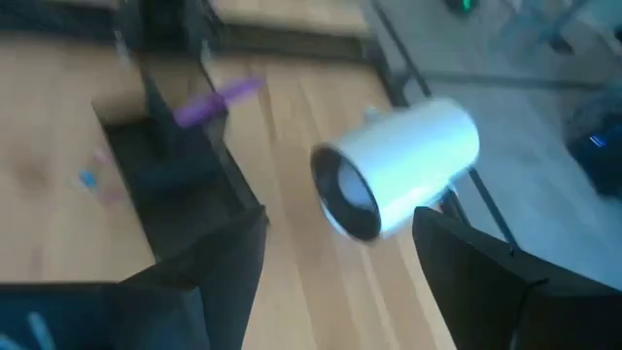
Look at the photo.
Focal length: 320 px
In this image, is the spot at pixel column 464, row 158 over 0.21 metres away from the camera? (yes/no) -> Yes
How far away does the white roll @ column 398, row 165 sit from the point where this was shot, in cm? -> 27.5 centimetres
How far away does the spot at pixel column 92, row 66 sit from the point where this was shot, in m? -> 0.396 metres
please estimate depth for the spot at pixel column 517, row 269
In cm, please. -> 6.3 centimetres
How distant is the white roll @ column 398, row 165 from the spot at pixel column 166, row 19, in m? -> 0.351 metres
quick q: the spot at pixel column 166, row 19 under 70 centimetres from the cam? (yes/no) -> Yes
